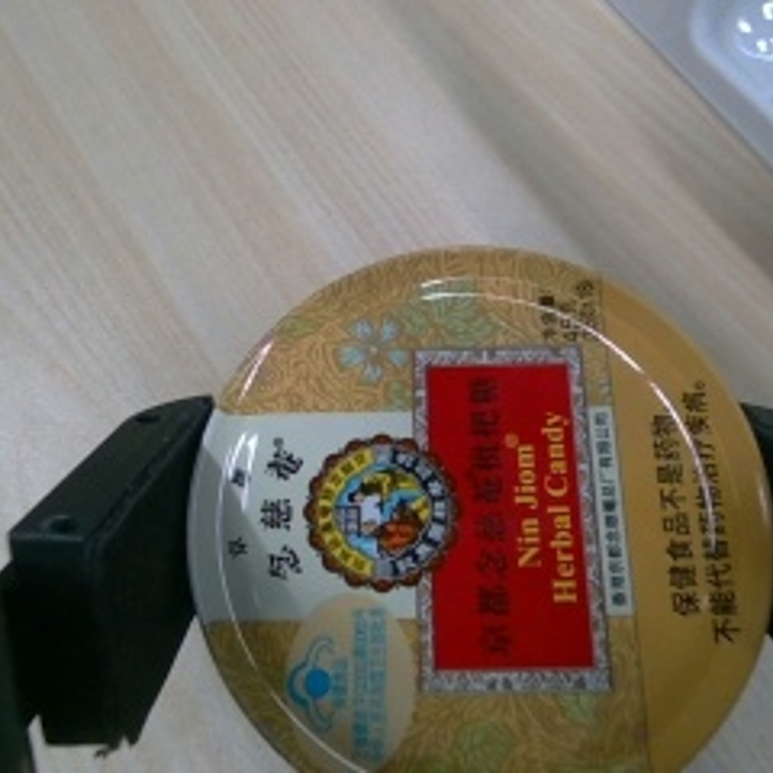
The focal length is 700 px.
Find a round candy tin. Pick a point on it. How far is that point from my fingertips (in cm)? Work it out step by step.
Where the fingertips would meet: pixel (450, 426), depth ≈ 11.2 cm
Round candy tin: pixel (484, 542), depth ≈ 7.6 cm
Forward = object depth - fingertip depth = 7.6 - 11.2 = -3.6 cm
Right of the fingertips ≈ 0.1 cm
Down from the fingertips ≈ 1.0 cm
Straight-line distance = sqrt(forward^2 + right^2 + down^2) = sqrt((-3.6)^2 + 0.1^2 + 1.0^2) = 3.7 cm
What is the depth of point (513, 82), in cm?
16.1
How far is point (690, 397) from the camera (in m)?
0.079
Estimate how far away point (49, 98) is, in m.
0.162
